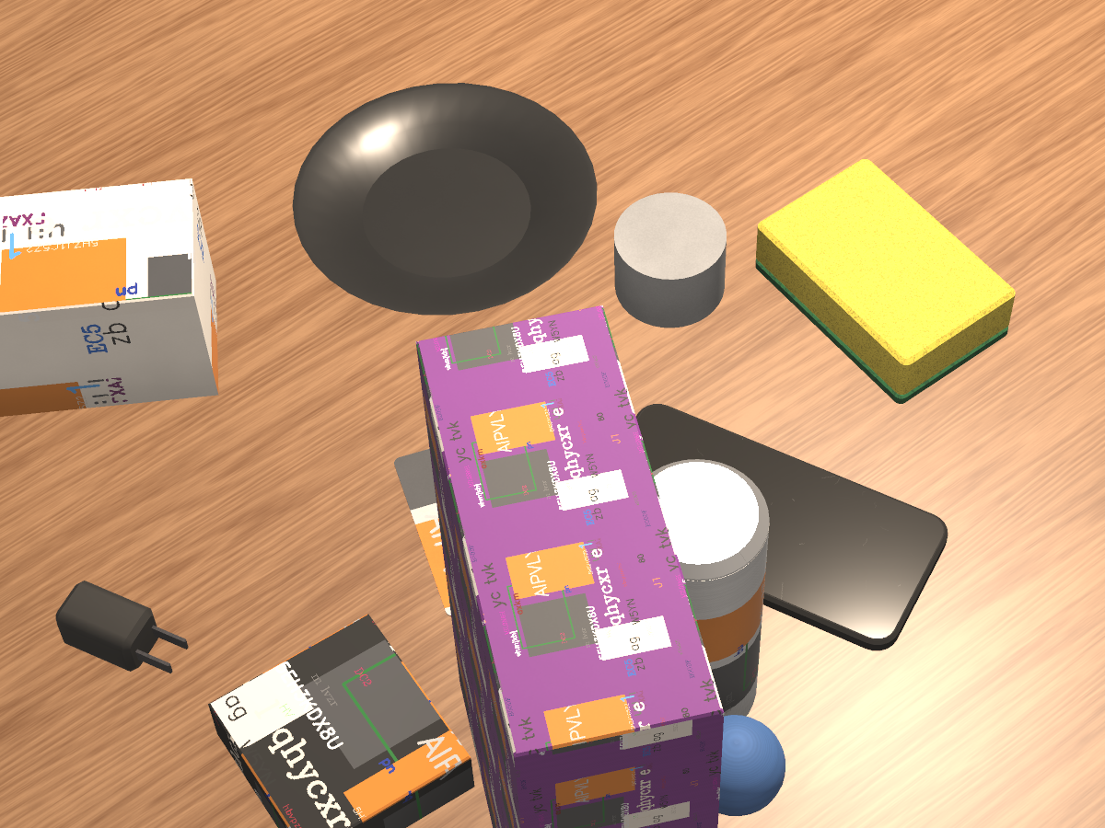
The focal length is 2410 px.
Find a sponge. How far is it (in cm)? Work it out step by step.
Pixel: (883, 280)
Edges: (800, 198), (969, 360)
Size in pixels = √((969 − 800)² + (360 − 198)²) = 234 px
True size ≈ 10.7 cm
Depth = focal length × true size ÷ size in pixels = 2410 × 10.7 ÷ 234 = 110.2 cm
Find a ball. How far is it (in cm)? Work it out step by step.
Pixel: (749, 766)
Edges: (750, 814), (755, 720)
Size in pixels = √((755 − 750)² + (814 − 720)²) = 94 px
True size ≈ 3.6 cm
Depth = focal length × true size ÷ size in pixels = 2410 × 3.6 ÷ 94 = 92.3 cm
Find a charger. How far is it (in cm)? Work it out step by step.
Pixel: (112, 627)
Edges: (108, 662), (134, 602)
Size in pixels = √((134 − 108)² + (662 − 602)²) = 65 px
True size ≈ 2.7 cm
Depth = focal length × true size ÷ size in pixels = 2410 × 2.7 ÷ 65 = 100.1 cm
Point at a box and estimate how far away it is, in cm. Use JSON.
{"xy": [565, 584], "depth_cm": 75.2}
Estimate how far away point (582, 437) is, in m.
0.784
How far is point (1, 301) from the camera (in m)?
1.033
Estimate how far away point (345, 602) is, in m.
1.027
